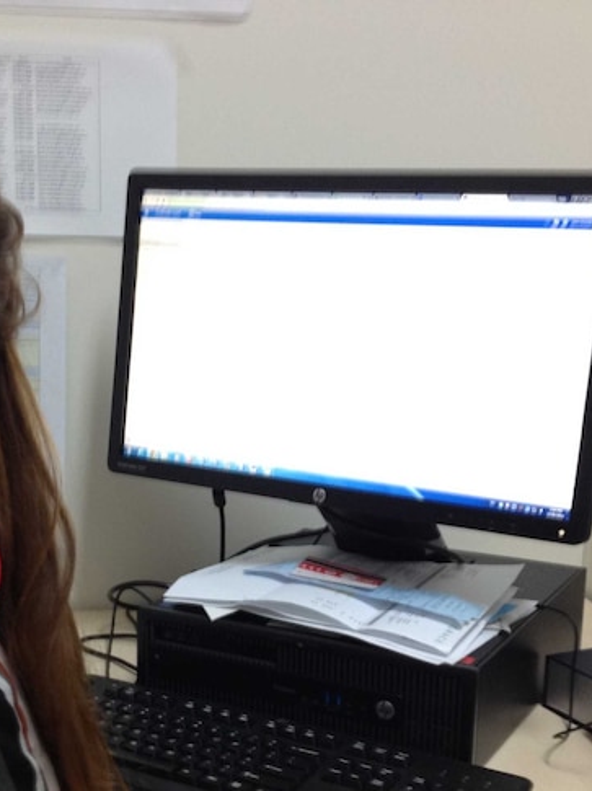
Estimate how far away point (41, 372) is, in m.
1.396
